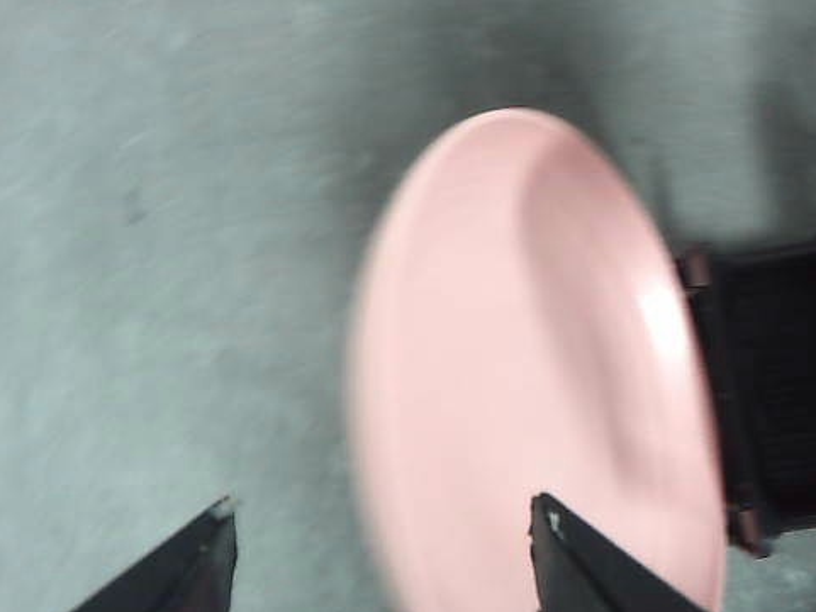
I want to know how far the pink plate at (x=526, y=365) is from the camera. A rough figure will do. -> approximately 27 centimetres
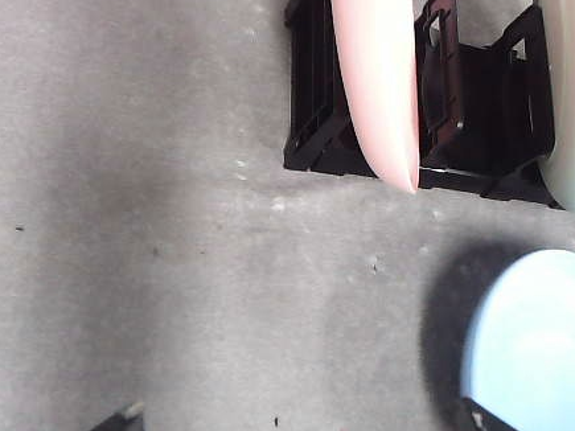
I want to know how far the black rack at (x=485, y=97) is from the camera. A rough figure will do. -> approximately 45 centimetres
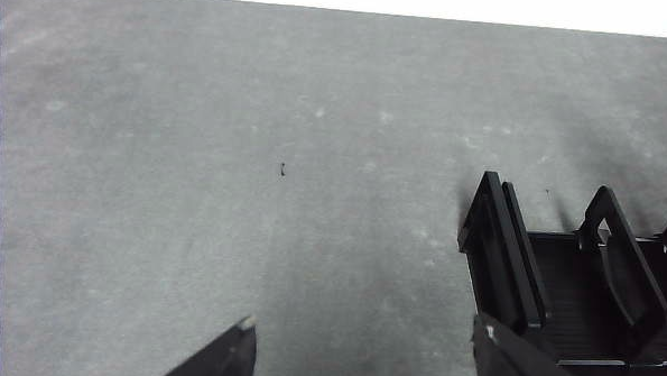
I want to know how far the black rack at (x=618, y=304) is from the camera. A rough figure will do. -> approximately 35 centimetres
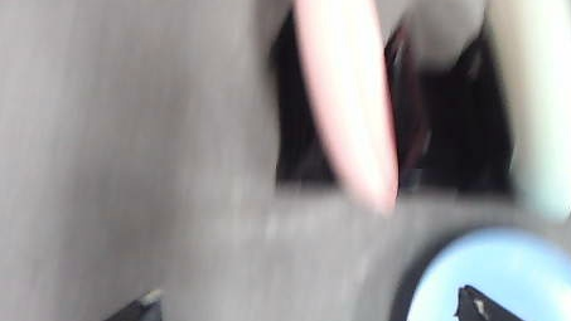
I want to know how far the blue plate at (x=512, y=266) is from the camera. A rough figure will do. -> approximately 46 centimetres
